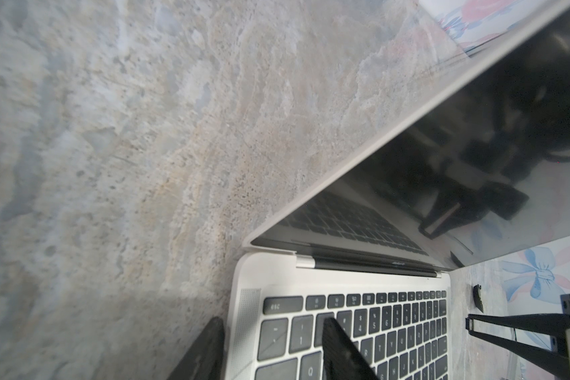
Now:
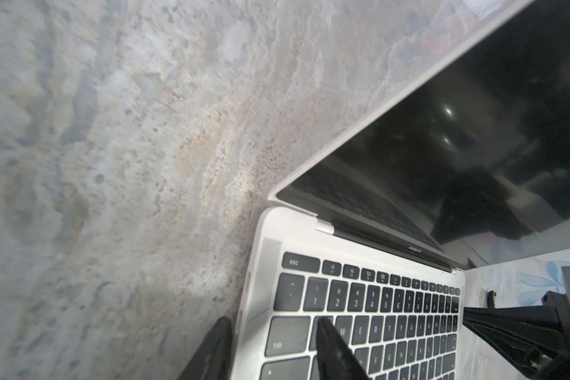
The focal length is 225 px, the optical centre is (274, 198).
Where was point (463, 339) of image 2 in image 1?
[453, 339]
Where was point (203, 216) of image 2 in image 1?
[172, 269]
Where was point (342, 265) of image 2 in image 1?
[326, 296]
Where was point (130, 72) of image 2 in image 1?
[80, 131]
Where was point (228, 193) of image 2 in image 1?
[199, 239]
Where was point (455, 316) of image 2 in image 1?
[443, 318]
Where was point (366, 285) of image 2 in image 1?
[353, 310]
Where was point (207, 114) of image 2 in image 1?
[170, 162]
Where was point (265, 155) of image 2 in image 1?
[237, 193]
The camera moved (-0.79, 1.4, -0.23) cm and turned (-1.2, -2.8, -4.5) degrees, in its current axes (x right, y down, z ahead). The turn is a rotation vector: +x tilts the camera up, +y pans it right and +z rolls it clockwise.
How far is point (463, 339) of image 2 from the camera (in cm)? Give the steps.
Same point in image 1: (453, 339)
Lens distortion: small, but non-square pixels can throw off triangulation
Depth: about 29.9 cm
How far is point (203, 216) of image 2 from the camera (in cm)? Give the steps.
Same point in image 1: (172, 269)
Lens distortion: small
Corrected for the turn = (172, 269) rotated by (1.2, 2.8, 4.5) degrees = (181, 255)
Shift in y = 255 - 216 = 39 px
Pixels from centre = 255 - 198 = 57 px
Depth = (focal length * move down - pixels from centre * move ahead) / shift = (225 * 1.4 - 57 * (-0.23)) / 39 = (315 - (-13.11)) / 39 = 328.11 / 39 = 8.4 cm
